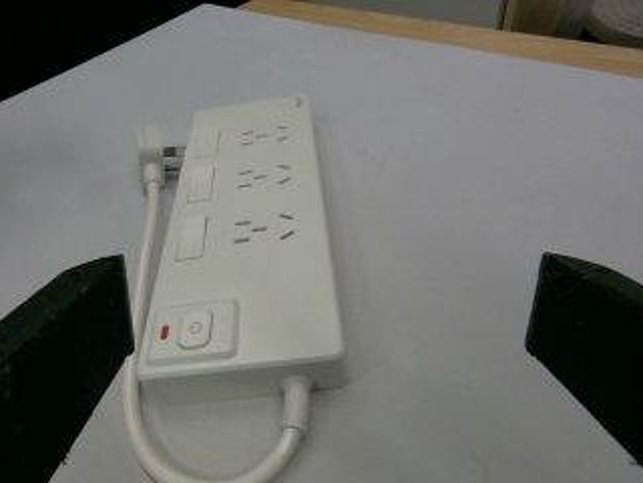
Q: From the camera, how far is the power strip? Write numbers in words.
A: Nineteen centimetres
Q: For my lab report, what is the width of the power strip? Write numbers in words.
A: Eight centimetres
